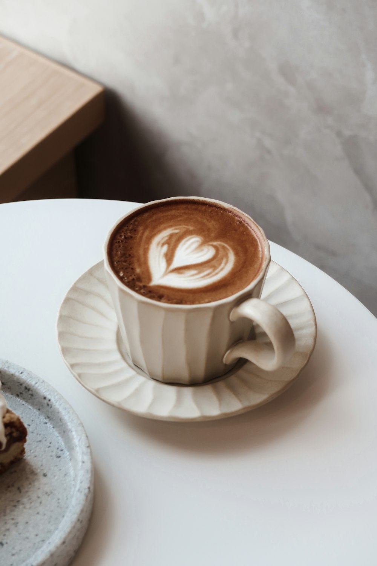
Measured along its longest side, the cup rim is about 8.7 cm.
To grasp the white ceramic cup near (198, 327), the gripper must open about 9.5 cm.
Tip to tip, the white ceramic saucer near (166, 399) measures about 13.8 cm.
